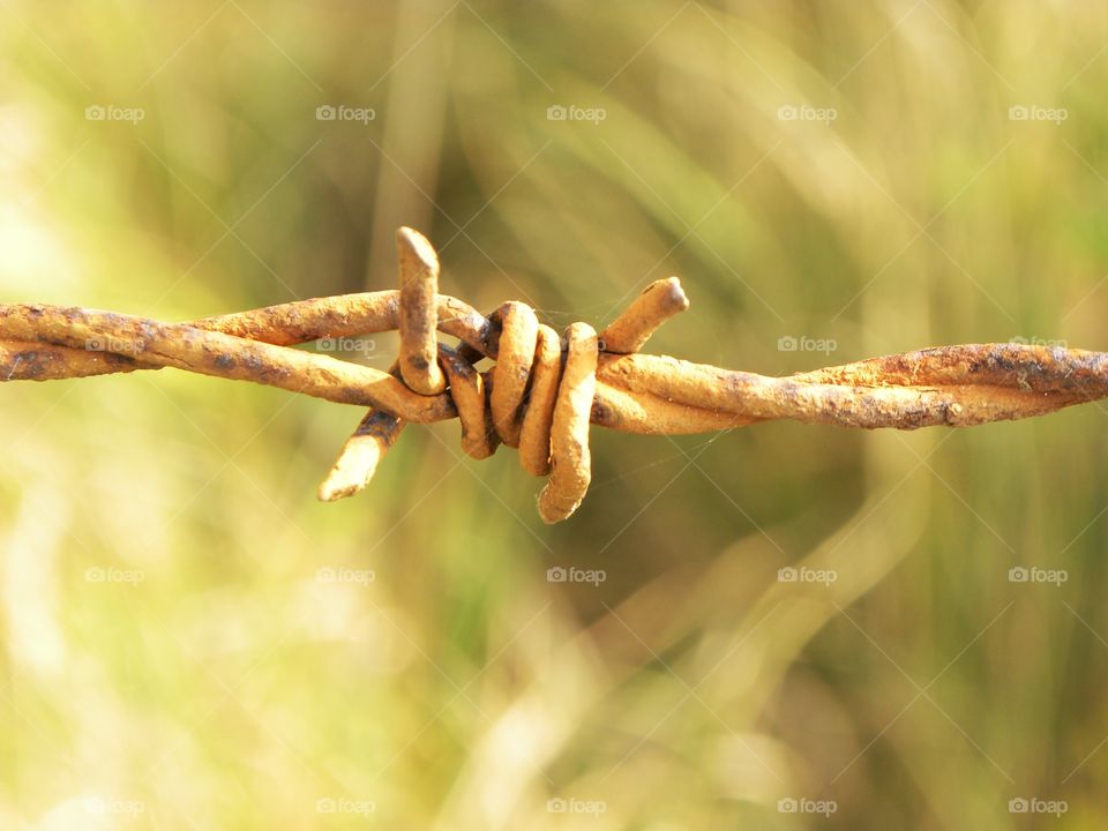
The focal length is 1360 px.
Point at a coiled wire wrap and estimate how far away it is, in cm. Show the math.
Pixel: (503, 391)
Edges: (368, 412), (687, 305)
Span in pixels = √((687 - 368)² + (412 - 305)²) = 336 px
Actual span ≈ 2.2 cm
Depth = focal length × actual span / span in pixels = 1360 × 2.2 / 336 = 8.9 cm
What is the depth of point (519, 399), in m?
0.090
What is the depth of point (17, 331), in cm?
9.1
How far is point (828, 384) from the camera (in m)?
0.093
